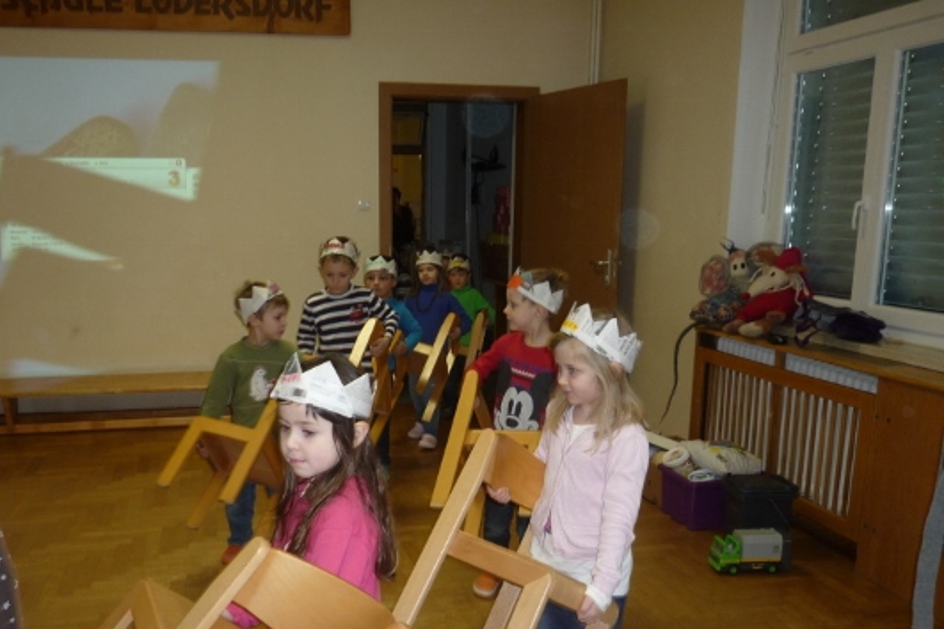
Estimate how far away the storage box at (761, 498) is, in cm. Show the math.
Edge pixels: (725, 496), (797, 496)
Actual size ≈ 29.7 cm
Size in pixels = 797 − 725 = 72 px
Focal length ≈ 890 px
Distance from the camera = focal length × actual size / size in pixels = 890 × 29.7 / 72 = 367.1 cm
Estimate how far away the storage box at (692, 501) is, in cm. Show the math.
Edge pixels: (660, 498), (725, 498)
Actual size ≈ 28.9 cm
Size in pixels = 725 − 660 = 65 px
Distance from the camera = focal length × actual size / size in pixels = 890 × 28.9 / 65 = 395.7 cm
